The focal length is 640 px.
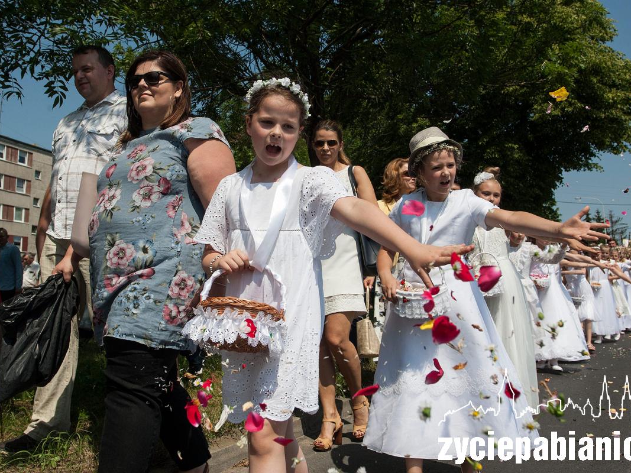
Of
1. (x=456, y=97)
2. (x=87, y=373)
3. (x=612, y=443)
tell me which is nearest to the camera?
(x=612, y=443)

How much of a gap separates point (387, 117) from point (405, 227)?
302 inches

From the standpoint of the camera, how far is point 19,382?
3.54 metres

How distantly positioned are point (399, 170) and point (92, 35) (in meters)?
3.42

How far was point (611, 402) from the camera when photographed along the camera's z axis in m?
6.77

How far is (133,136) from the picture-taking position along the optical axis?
3.56 metres

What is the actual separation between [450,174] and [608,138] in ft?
71.4

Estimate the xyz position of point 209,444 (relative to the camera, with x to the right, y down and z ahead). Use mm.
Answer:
(-760, 1485, 4569)

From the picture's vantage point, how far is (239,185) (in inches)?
120

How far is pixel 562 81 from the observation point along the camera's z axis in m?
15.8

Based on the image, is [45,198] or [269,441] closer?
[269,441]

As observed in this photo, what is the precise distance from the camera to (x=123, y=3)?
22.4ft

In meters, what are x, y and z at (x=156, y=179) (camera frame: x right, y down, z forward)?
(-0.78, -0.28, 3.15)

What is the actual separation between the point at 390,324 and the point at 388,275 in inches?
13.4

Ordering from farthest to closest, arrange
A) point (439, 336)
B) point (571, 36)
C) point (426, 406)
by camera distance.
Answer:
1. point (571, 36)
2. point (426, 406)
3. point (439, 336)

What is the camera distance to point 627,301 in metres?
16.6

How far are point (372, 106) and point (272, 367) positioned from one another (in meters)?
7.71

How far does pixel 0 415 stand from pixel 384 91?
6265 millimetres

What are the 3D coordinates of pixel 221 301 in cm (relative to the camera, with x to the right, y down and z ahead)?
(-38, 26, 258)

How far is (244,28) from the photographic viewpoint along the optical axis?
7.25 meters

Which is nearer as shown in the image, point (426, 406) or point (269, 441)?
point (269, 441)

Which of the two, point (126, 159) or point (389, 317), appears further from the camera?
point (389, 317)

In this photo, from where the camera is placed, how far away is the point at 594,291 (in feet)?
47.5
